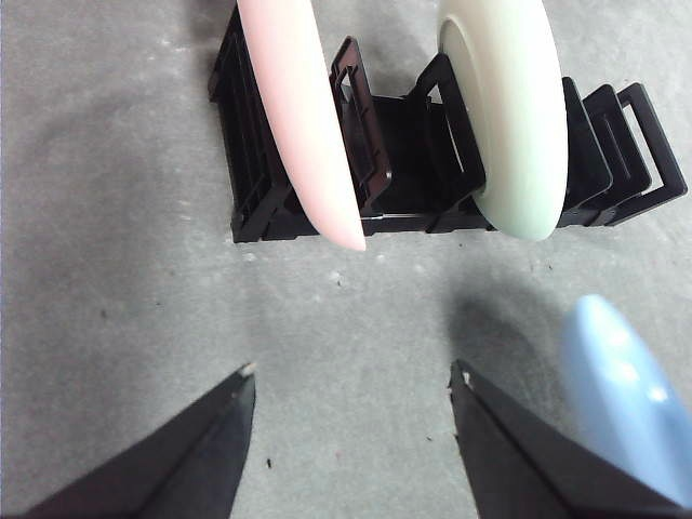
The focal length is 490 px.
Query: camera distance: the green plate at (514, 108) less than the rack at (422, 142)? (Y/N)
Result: Y
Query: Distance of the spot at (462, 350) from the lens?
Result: Estimated at 37.3 cm.
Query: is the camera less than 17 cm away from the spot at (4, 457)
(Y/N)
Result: N
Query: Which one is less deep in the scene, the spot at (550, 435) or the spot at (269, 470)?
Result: The spot at (550, 435) is in front.
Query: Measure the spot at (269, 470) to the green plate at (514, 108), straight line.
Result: 24.3 cm or so.
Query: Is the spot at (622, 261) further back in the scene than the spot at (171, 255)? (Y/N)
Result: Y
